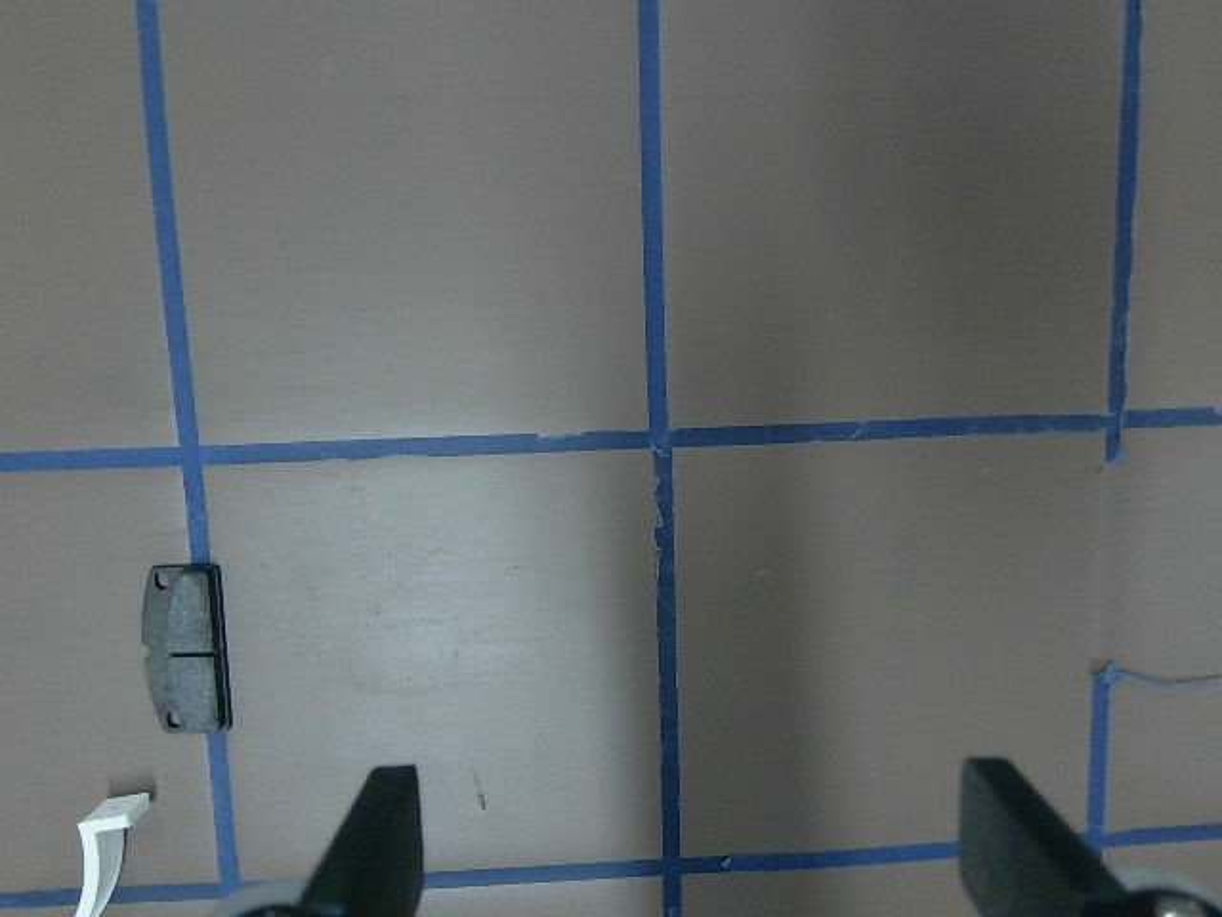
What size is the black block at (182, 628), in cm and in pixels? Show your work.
Physical span ≈ 8.9 cm
Edge pixels: (178, 565), (191, 732)
Apparent span = √((191 - 178)² + (732 - 565)²) = 168 px
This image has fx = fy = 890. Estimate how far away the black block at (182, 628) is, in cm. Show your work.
Depth = focal length × physical span / apparent span = 890 × 8.9 / 168 = 47.1 cm
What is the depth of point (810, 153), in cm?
44.6
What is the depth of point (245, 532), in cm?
45.8
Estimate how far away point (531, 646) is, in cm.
47.3
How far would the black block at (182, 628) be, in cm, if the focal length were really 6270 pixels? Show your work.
Depth = focal length × physical span / apparent span = 6270 × 8.9 / 168 = 332.2 cm
